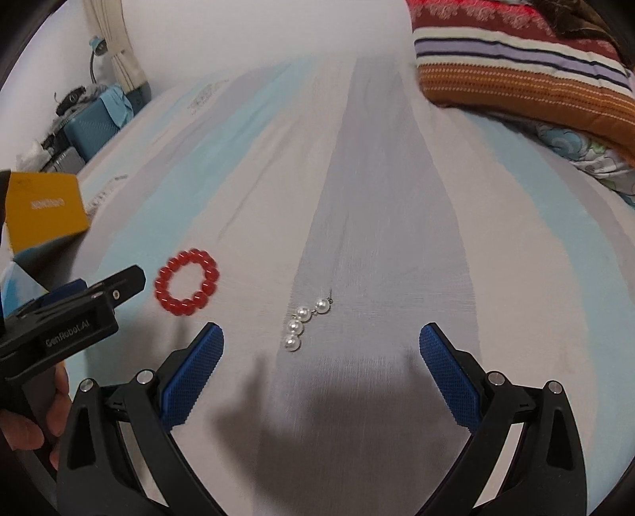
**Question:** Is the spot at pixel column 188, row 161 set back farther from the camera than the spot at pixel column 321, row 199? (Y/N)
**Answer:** Y.

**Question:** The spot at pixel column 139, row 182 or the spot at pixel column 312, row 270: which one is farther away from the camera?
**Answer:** The spot at pixel column 139, row 182.

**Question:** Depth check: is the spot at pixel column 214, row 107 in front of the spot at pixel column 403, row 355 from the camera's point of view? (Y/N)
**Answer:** N.

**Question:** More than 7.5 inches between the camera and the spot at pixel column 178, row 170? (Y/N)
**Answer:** Y.

